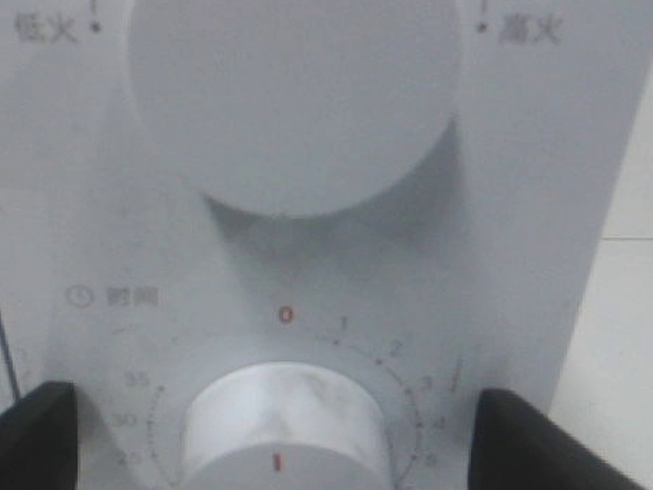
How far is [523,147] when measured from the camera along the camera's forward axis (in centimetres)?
10.0

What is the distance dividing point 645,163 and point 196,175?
469mm

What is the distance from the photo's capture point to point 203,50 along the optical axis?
7.4 centimetres

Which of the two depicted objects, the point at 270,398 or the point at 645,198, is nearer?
the point at 270,398

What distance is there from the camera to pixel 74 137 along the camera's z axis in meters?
0.095

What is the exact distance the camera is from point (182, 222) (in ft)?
0.335

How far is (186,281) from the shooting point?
4.23 inches

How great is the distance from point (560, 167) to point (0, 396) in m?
0.097

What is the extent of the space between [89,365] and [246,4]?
0.227 feet

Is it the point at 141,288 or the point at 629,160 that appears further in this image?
the point at 629,160

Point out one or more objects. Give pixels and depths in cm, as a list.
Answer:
- larger power knob (295, 67): 7.6 cm

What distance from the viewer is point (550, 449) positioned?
101mm

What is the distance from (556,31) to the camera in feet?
0.301

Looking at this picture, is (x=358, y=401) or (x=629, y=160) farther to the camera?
(x=629, y=160)

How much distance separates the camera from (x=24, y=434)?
9.1 cm

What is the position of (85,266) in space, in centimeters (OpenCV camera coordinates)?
(-3.7, 0.3, 10.5)

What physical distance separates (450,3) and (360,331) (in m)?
0.056

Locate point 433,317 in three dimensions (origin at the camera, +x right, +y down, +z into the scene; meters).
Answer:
(0.017, 0.011, 0.114)
